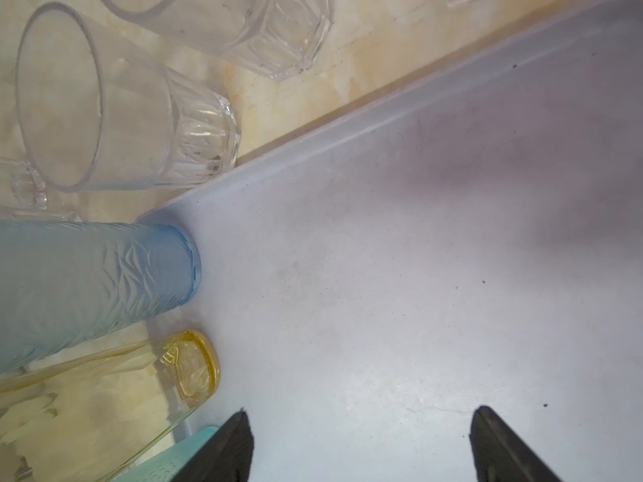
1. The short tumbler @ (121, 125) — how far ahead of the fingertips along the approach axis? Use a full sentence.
Moving straight along its axis, the tool tip reaches the level of the short tumbler @ (121, 125) after 9.4 centimeters.
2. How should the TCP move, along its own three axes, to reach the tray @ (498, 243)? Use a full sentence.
Move the gripper 7.3 centimeters right, 2.3 centimeters up and 7.7 centimeters forward.
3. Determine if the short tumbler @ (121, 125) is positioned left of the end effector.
yes
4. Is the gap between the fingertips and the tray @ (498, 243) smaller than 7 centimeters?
no
